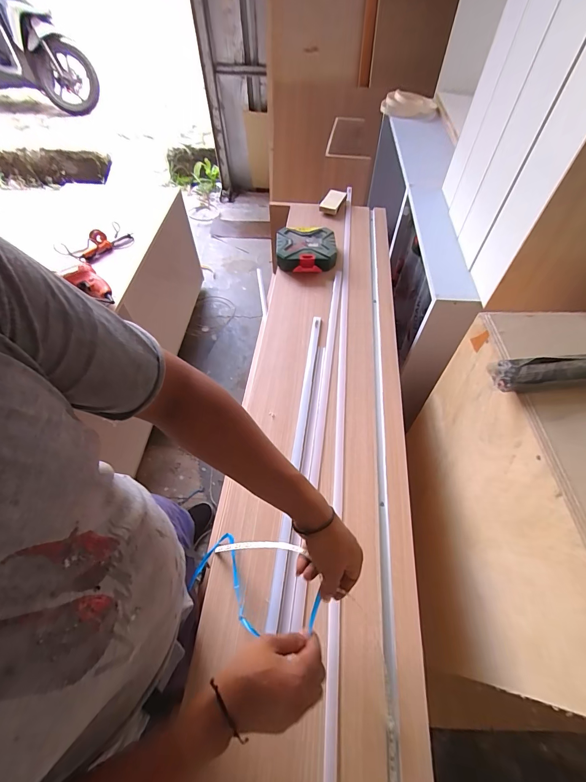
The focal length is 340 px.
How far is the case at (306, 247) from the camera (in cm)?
98.6
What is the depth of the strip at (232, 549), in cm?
48.0
